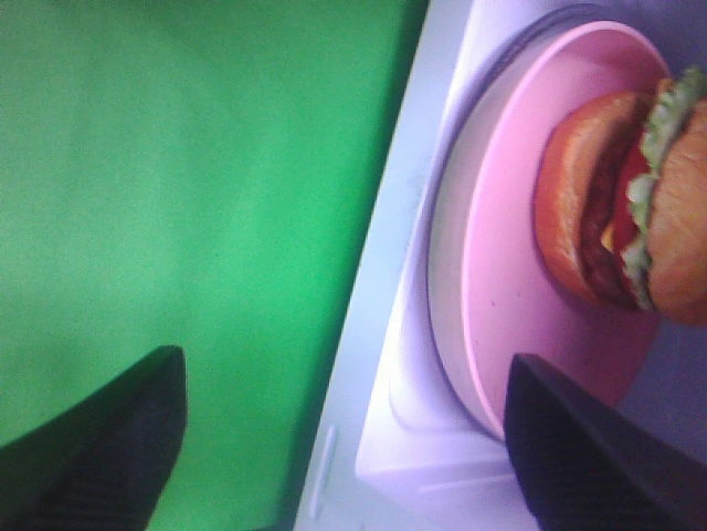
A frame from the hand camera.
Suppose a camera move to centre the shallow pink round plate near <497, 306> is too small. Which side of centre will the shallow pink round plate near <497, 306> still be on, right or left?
right
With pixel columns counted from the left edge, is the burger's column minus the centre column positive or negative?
positive
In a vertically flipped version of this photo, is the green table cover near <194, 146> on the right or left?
left
